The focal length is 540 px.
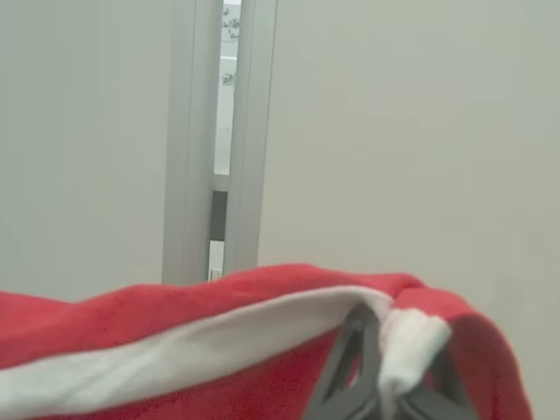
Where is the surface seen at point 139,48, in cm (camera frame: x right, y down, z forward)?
(-12.2, -14.2, 52.8)

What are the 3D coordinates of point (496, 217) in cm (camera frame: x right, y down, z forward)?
(18.8, 0.5, 45.0)

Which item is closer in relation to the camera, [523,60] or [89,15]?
[523,60]

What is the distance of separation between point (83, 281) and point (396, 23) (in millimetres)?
366

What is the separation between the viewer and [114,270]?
522 millimetres

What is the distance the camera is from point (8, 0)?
55.4 cm

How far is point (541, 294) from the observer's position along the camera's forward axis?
43.6 cm

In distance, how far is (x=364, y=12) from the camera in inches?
19.23

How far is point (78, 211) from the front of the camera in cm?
53.3

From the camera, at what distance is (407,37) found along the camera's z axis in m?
0.480

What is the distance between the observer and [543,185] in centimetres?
44.4

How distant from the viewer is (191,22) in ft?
1.706

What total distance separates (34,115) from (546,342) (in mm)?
507

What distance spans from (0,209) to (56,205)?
0.182 feet

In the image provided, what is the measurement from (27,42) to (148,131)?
0.455 ft

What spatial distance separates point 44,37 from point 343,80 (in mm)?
276

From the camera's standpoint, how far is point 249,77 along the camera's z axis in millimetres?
507

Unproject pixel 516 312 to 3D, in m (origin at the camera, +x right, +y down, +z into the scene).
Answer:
(0.206, 0.088, 0.439)

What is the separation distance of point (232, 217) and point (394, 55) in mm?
203

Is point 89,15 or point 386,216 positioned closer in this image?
point 386,216
